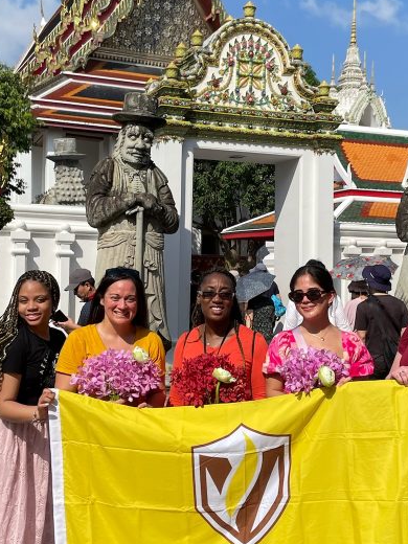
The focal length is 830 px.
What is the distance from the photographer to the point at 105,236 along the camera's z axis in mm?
9994

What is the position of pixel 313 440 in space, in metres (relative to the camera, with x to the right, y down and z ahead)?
(0.47, 0.72, 3.52)

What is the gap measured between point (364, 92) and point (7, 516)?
109 feet

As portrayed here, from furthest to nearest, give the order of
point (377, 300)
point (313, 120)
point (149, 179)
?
point (313, 120), point (149, 179), point (377, 300)

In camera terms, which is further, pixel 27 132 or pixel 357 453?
pixel 27 132

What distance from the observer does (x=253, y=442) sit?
139 inches

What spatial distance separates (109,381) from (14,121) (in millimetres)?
19264

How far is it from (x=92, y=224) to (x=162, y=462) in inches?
265

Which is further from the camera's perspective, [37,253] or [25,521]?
[37,253]

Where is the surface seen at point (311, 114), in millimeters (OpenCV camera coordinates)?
(1566, -2298, 12088)

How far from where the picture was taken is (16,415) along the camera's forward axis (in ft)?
12.0

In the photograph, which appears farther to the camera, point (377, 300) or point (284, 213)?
point (284, 213)

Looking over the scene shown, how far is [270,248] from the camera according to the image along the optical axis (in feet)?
45.8

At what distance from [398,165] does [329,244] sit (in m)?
8.48

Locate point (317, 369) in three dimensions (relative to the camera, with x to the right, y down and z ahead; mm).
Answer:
(477, 410, 3468)

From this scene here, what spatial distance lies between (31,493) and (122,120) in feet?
21.7

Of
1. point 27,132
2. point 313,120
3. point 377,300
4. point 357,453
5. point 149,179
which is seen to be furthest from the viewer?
point 27,132

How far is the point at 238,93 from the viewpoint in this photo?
11819 millimetres

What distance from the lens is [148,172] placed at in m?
9.86

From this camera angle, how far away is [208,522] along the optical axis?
11.7 feet

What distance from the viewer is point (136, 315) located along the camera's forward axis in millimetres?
3903

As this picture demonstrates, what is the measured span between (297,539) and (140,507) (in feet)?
2.26

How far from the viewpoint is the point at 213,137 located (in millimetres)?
11687
